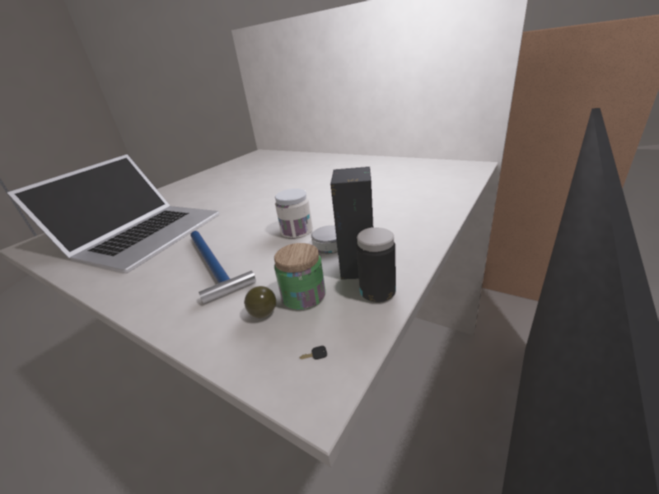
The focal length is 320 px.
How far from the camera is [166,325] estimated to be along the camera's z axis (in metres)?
0.59

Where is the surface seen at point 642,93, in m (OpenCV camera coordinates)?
(1.119, -0.550, 1.163)

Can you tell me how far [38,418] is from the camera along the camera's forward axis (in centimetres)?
145.1

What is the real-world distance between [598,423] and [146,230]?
1036mm

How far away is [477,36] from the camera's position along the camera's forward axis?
102.3 centimetres

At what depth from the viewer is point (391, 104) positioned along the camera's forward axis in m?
1.27

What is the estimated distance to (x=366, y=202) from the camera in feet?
1.86

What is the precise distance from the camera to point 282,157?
155.4cm

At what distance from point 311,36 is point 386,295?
1.20m

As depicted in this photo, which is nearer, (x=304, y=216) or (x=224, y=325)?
(x=224, y=325)

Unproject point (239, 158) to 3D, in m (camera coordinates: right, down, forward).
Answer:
(-0.454, -0.446, 1.635)

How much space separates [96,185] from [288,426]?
945mm

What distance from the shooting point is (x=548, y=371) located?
2.121 feet

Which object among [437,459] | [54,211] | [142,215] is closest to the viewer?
[54,211]

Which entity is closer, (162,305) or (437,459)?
(162,305)

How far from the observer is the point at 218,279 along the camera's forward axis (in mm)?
670

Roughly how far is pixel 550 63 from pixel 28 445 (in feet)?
8.54
